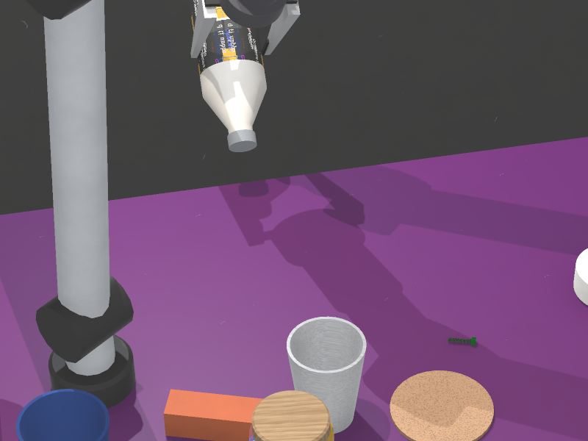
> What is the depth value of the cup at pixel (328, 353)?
1.61 m
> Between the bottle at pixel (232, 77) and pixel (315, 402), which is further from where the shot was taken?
The bottle at pixel (232, 77)
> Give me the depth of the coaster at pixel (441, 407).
1.62 m
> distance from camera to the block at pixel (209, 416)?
1.58 m
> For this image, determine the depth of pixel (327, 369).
1.62 m
